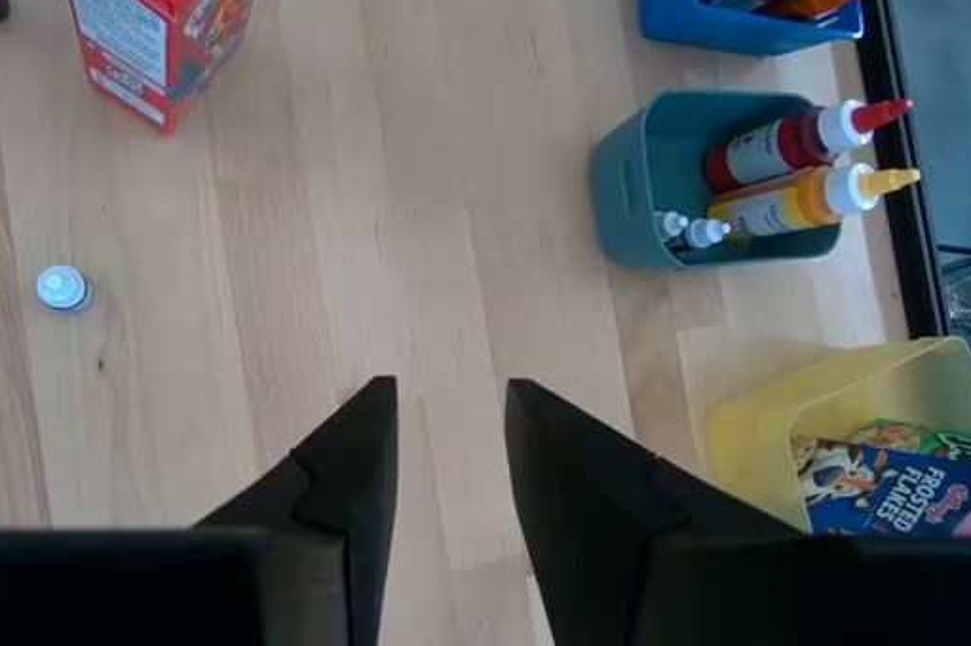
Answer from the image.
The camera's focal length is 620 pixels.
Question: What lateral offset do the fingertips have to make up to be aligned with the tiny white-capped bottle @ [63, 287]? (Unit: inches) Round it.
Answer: left by 6 in

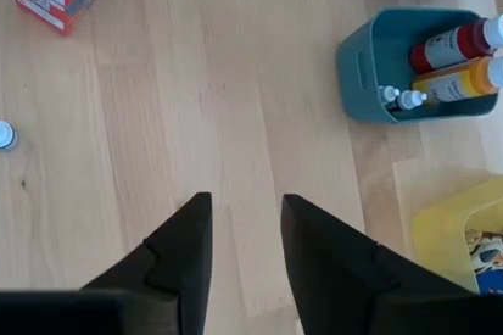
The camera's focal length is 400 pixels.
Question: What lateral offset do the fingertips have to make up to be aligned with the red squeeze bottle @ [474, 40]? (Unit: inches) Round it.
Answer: right by 9 in

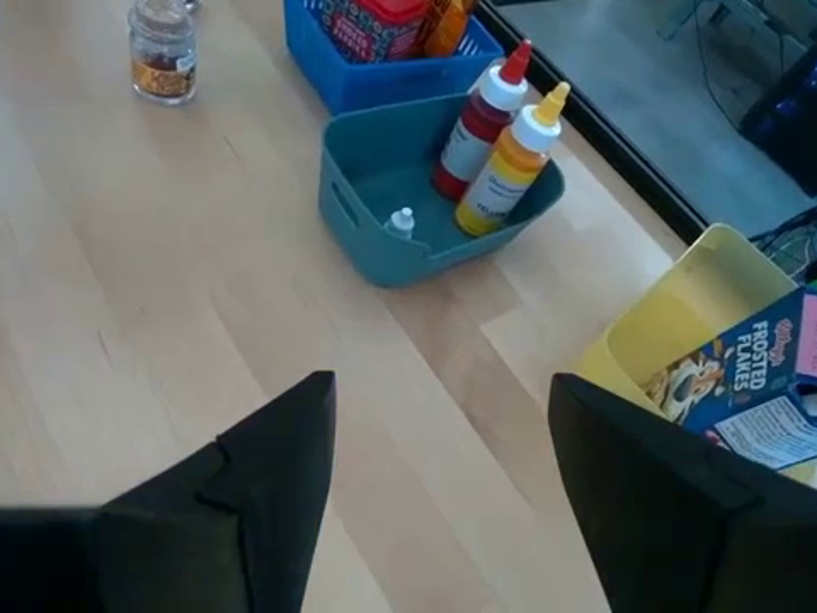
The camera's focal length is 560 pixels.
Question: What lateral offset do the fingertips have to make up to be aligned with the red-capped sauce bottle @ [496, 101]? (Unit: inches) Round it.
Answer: right by 2 in

